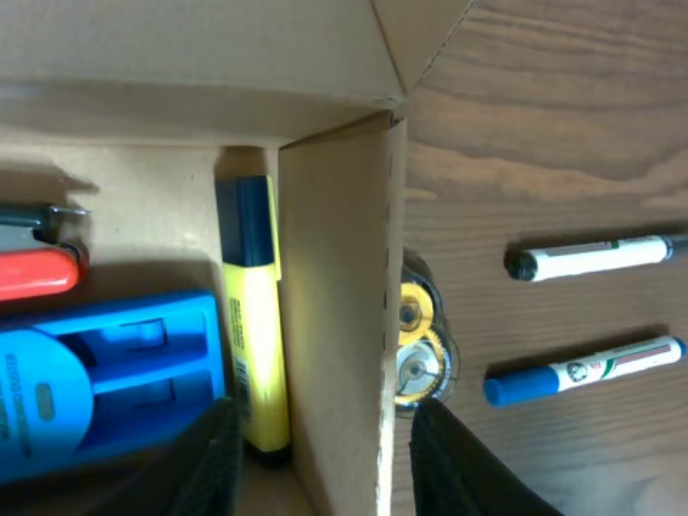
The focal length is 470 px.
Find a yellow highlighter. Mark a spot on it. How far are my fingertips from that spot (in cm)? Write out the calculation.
Where the fingertips would meet: pixel (317, 423), depth ≈ 9.5 cm
Yellow highlighter: pixel (247, 209), depth ≈ 17.1 cm
Forward = object depth − fingertip depth = 17.1 − 9.5 = 7.6 cm
Right of the fingertips ≈ -2.6 cm
Down from the fingertips ≈ -5.2 cm
Distance = √(forward² + right² + down²) = √(7.6² + (-2.6)² + (-5.2)²) = 9.6 cm
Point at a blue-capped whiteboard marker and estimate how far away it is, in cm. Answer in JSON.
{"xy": [540, 381], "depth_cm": 24.6}
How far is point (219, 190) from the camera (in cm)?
18.3
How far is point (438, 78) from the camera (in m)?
0.213
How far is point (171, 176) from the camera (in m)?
0.180
